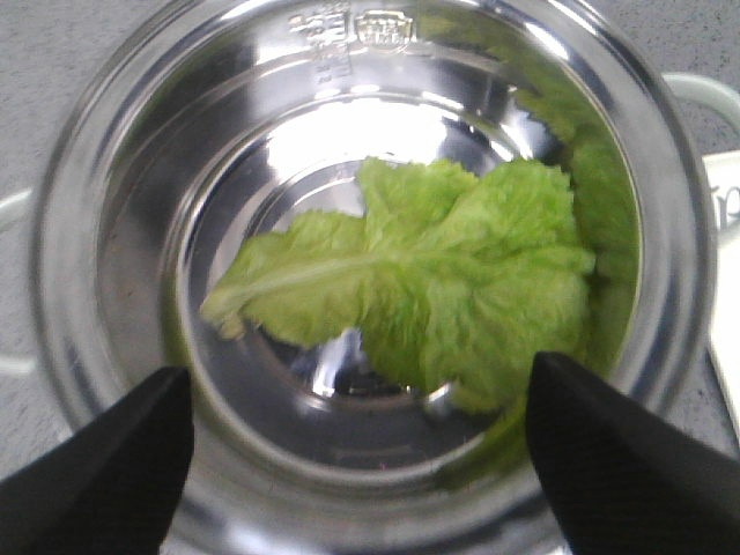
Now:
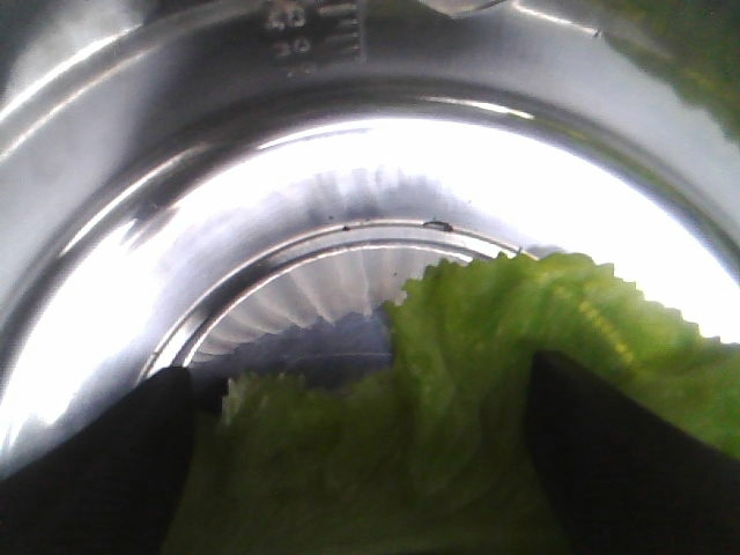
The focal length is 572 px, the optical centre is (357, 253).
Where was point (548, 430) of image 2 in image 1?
on the gripper
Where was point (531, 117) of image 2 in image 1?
[417, 99]
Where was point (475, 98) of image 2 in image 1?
[392, 92]
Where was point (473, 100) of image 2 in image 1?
[391, 93]
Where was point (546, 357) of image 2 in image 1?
on the gripper
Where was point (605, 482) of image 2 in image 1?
on the gripper
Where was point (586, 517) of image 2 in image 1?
on the gripper
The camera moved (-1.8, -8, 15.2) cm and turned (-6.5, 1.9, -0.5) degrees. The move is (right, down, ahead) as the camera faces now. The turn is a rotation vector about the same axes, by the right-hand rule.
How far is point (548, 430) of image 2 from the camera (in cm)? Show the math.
Same point in image 1: it moves with the camera, so can't triangulate
Depth ≈ 10.7 cm
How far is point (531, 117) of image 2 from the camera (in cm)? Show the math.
Same point in image 1: (417, 99)
Lens distortion: small
With the camera's turn undone = (417, 99) rotated by (6.5, -1.9, 0.5) degrees = (401, 28)
Parallax in x = 401 − 531 = -130 px
Pixels from centre = 401 − 357 = 44 px
Depth = (focal length × move right − pixels from centre × move ahead) / parallax = (572 × (-1.8) − 44 × 15.2) / (-130) = (-1029.6 − 668.8) / (-130) = -1698.4 / (-130) = 13.1 cm
